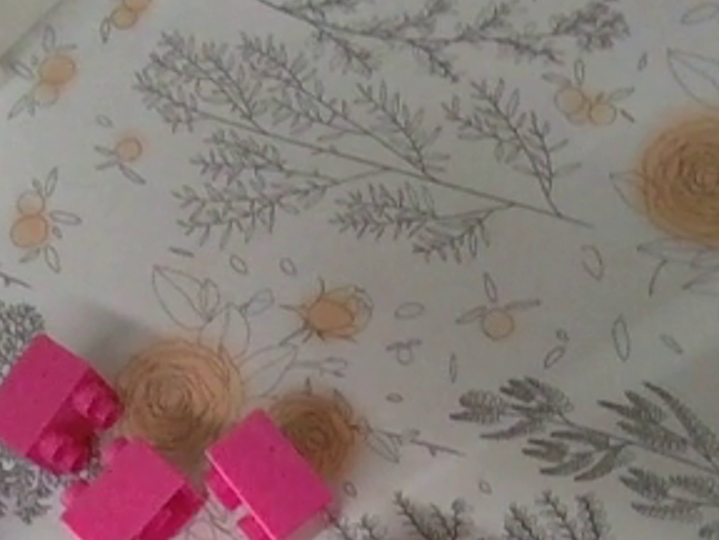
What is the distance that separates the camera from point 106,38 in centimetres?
34.1

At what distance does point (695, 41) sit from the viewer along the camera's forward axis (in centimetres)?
33.0

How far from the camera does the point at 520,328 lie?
0.294m

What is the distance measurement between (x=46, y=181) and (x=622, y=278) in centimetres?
18.4

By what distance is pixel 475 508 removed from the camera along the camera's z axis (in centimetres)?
27.5

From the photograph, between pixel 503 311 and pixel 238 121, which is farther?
pixel 238 121

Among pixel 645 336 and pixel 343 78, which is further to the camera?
pixel 343 78

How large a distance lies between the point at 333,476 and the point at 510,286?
7.7 centimetres

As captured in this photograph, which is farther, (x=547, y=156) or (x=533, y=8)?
(x=533, y=8)

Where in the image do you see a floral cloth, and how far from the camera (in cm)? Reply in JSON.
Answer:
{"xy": [612, 23], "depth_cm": 33.4}

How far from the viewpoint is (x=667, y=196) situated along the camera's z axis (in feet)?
1.014

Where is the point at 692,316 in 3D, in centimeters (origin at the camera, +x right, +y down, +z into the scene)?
(9.4, 1.4, 29.4)

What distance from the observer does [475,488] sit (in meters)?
0.277

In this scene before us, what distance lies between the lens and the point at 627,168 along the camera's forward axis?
313 mm

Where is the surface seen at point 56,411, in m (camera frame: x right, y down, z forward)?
(-0.083, 0.038, 0.257)

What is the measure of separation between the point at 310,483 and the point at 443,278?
0.275ft

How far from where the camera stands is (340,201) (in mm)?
313

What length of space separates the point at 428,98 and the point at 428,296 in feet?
0.221
